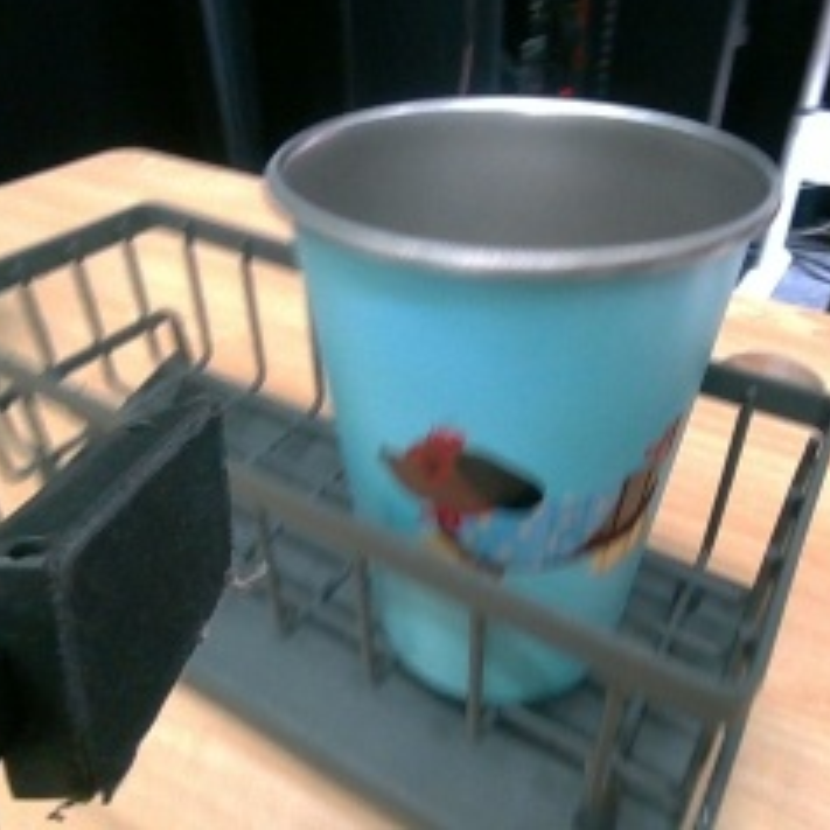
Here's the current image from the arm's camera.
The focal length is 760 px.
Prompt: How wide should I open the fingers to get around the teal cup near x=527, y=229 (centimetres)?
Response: 7.3 centimetres

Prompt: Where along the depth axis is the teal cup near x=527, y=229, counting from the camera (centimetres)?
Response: 17.0 centimetres

